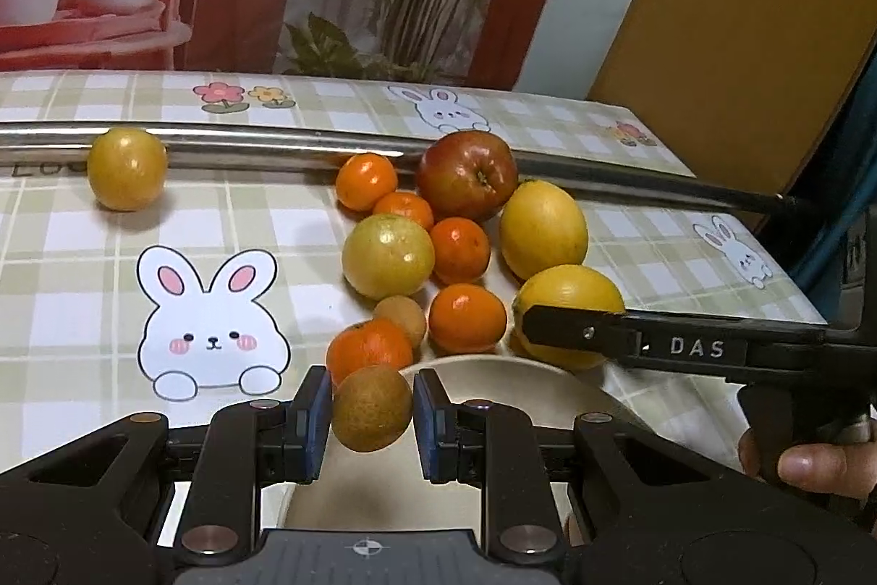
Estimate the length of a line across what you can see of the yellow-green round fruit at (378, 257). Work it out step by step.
Physical size ≈ 4.8 cm
Edges: (341, 264), (433, 247)
Apparent size = √((433 - 341)² + (264 - 247)²) = 94 px
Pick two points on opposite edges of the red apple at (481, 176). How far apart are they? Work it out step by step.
Physical size ≈ 6.3 cm
Edges: (416, 176), (517, 176)
Apparent size = 517 - 416 = 101 px
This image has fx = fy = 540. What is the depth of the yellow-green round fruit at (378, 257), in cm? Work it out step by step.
Distance = focal length × physical size / apparent size = 540 × 4.8 / 94 = 27.6 cm
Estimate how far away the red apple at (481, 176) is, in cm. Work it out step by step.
Distance = focal length × physical size / apparent size = 540 × 6.3 / 101 = 33.7 cm
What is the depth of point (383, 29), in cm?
67.8
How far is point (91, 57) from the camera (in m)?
0.547
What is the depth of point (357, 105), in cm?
45.0
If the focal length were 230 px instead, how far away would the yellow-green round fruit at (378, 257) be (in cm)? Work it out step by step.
Distance = focal length × physical size / apparent size = 230 × 4.8 / 94 = 11.7 cm
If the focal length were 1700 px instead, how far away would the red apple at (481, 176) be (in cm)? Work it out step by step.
Distance = focal length × physical size / apparent size = 1700 × 6.3 / 101 = 106.0 cm
